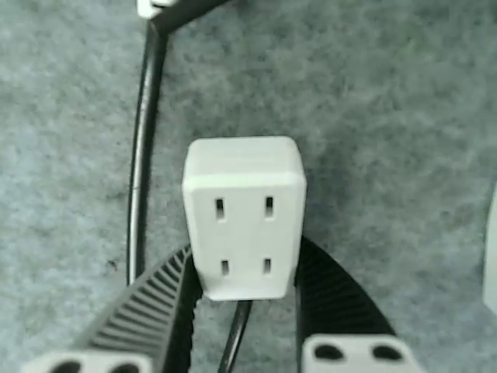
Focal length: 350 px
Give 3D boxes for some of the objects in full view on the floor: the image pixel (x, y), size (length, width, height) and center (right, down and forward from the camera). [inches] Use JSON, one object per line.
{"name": "white plastic object", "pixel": [244, 198], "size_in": [1.9, 1.2, 0.7], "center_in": [0.0, 0.5, 3.9]}

